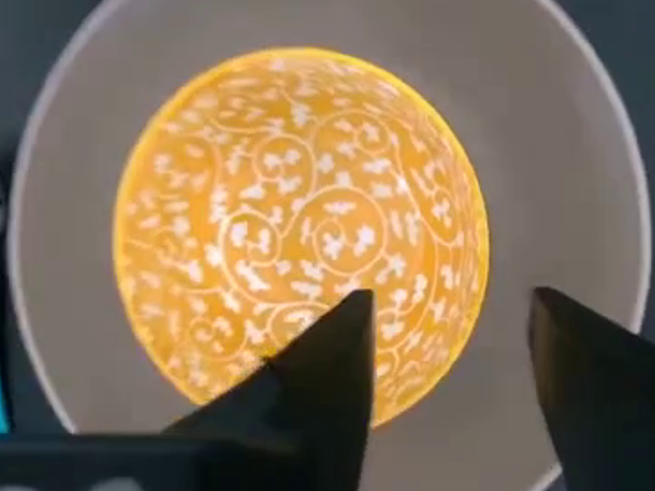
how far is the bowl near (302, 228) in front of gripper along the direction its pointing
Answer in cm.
8.1 cm
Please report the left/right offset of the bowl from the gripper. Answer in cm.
4.1 cm to the left
